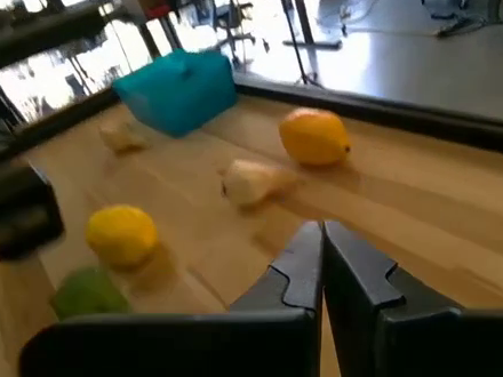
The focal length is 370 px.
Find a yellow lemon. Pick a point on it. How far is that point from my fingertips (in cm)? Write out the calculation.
Where the fingertips would meet: at (327, 234), depth ~ 10.9 cm
Yellow lemon: at (313, 136), depth ~ 32.9 cm
Forward = object depth - fingertip depth = 32.9 - 10.9 = 22.0 cm
Right of the fingertips ~ 0.9 cm
Down from the fingertips ~ -5.0 cm
Straight-line distance = sqrt(forward**2 + right**2 + down**2) = sqrt(22.0**2 + 0.9**2 + (-5.0)**2) = 22.6 cm
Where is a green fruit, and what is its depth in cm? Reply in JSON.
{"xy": [87, 293], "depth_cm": 24.8}
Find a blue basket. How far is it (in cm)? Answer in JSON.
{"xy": [176, 91], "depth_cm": 45.2}
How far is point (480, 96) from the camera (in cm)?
203.6
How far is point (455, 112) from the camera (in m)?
0.336
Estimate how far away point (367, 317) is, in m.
0.064
